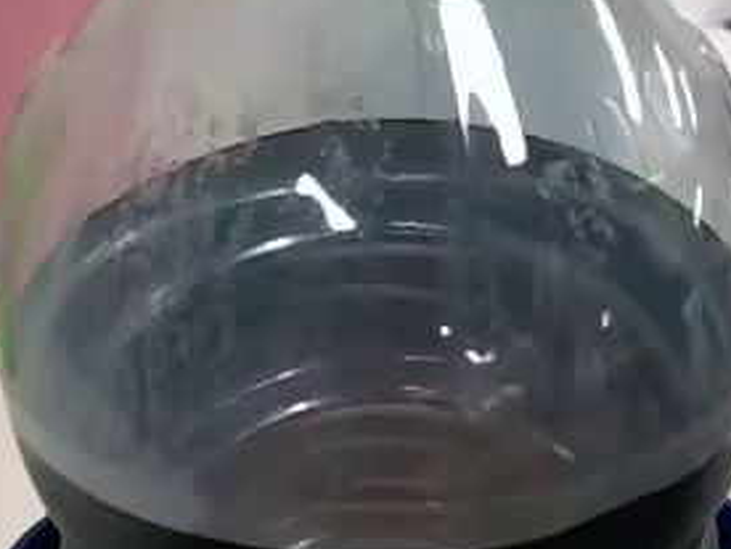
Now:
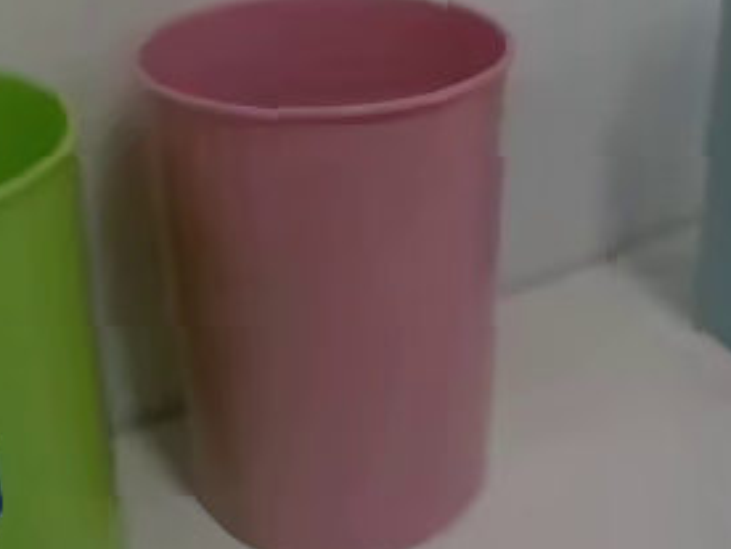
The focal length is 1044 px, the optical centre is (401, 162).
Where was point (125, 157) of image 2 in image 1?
out of view
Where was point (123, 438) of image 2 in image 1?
out of view
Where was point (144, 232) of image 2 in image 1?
out of view
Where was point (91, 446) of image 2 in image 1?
out of view
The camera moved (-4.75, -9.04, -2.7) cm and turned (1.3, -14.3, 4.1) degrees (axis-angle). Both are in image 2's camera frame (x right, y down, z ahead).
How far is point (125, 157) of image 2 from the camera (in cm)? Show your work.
Match in image 1: out of view, so can't triangulate
Depth ≈ 51.3 cm
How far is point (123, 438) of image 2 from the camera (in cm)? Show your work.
Match in image 1: out of view, so can't triangulate
Depth ≈ 56.0 cm
